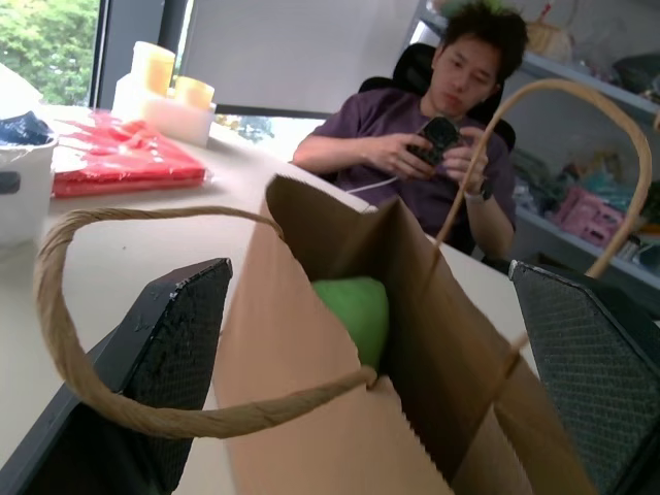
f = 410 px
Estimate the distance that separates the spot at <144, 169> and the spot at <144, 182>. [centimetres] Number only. 1.4
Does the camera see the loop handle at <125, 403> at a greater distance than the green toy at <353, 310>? no
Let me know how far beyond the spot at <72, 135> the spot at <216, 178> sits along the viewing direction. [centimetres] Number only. 11.6
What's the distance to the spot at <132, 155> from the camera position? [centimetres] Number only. 50.1
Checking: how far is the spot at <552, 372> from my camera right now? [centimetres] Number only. 8.6
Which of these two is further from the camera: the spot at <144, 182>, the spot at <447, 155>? spot at <447, 155>
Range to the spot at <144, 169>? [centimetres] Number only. 47.1
